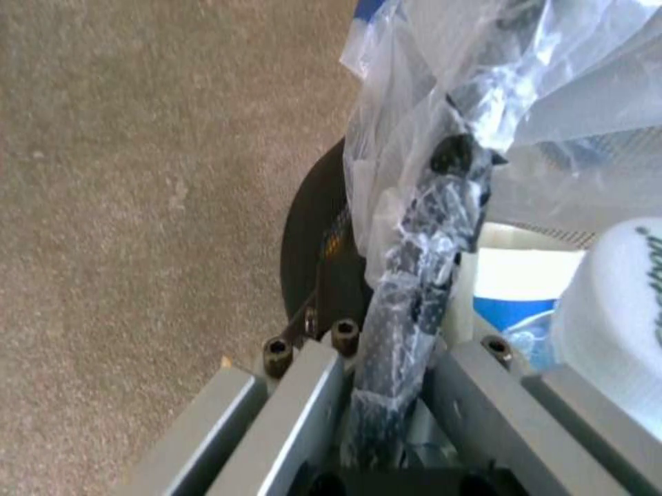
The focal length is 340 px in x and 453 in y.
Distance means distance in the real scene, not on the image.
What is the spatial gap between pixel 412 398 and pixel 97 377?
280 mm

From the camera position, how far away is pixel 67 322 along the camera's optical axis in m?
0.263

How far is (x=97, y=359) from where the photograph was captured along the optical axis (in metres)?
0.269

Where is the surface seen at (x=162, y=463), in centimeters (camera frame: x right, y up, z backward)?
(-3.2, -3.1, -6.4)

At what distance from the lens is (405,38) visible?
0.398 ft

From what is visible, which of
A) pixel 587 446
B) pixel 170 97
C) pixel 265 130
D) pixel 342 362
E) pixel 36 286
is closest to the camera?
pixel 587 446

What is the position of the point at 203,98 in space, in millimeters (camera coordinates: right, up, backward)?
(-122, 112, -323)

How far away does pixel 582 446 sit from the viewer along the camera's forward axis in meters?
0.070

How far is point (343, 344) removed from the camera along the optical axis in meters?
0.102

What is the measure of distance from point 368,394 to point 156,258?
0.265 meters

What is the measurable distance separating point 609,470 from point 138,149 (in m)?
0.337

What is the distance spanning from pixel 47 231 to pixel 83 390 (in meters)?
0.099

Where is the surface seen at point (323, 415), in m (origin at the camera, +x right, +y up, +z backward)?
(-0.001, -0.030, -0.083)

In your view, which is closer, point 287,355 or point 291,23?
point 287,355

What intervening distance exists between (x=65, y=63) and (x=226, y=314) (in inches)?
8.25

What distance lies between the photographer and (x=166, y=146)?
30.5 cm

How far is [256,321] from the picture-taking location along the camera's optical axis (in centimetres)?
32.4

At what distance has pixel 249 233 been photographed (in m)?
0.329

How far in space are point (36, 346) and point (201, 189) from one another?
155 millimetres

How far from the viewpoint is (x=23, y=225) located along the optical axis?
25.8cm

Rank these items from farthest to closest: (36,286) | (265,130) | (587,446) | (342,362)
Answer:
(265,130), (36,286), (342,362), (587,446)

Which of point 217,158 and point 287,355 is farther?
point 217,158

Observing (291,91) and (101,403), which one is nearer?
(101,403)
